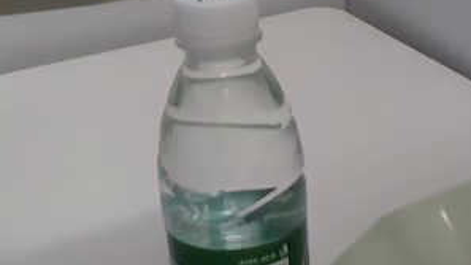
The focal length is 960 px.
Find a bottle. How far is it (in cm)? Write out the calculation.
Position in the image: (230, 151)
Endpoints: (162, 200), (304, 187)
Span in the image = sqrt((304 - 162)**2 + (200 - 187)**2) = 143 px
True span ~ 5.8 cm
Depth = focal length * true span / span in the image = 960 * 5.8 / 143 = 38.9 cm
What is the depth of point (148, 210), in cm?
58.1
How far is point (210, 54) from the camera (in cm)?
36.3
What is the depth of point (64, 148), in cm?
66.8
